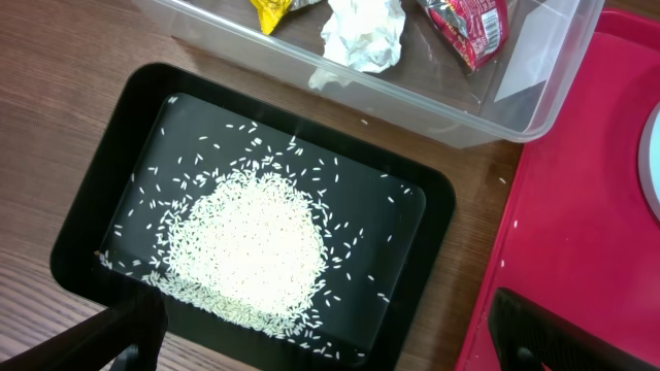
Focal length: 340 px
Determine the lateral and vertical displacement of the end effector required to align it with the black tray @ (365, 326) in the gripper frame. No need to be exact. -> Right: 0.03 m / down: 0.16 m.
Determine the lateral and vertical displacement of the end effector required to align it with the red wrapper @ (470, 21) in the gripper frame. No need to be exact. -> Right: 0.11 m / up: 0.07 m.
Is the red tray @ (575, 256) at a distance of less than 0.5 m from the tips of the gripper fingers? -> Yes.
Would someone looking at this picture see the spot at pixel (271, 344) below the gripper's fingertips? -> Yes.
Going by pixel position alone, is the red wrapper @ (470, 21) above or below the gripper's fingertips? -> Above.
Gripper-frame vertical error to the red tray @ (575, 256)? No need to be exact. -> Down: 0.11 m.
